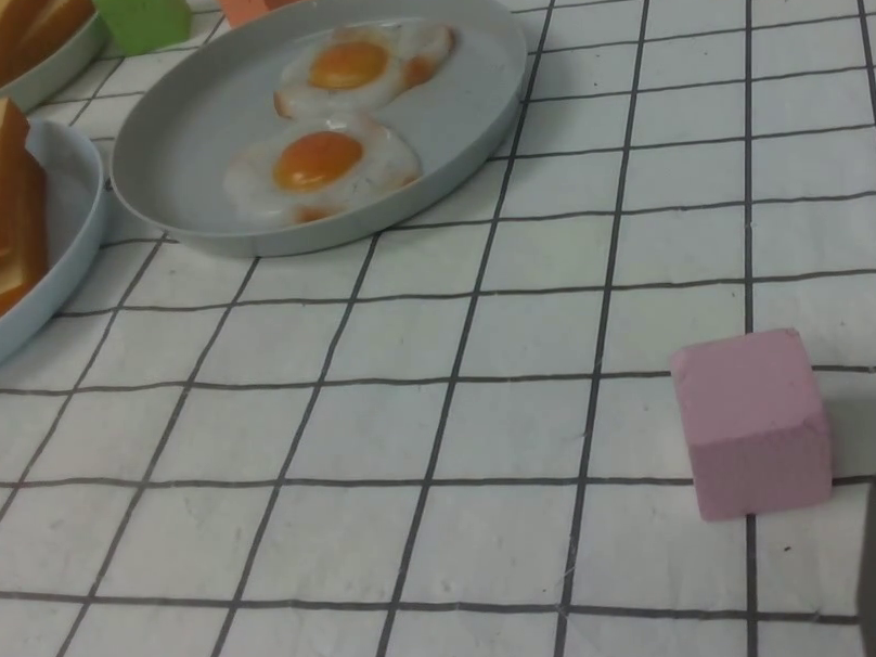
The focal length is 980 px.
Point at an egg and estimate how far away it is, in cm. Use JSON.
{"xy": [365, 63], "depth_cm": 46.2}
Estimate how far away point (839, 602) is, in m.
0.244
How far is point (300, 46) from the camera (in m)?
0.491
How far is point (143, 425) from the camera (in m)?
0.336
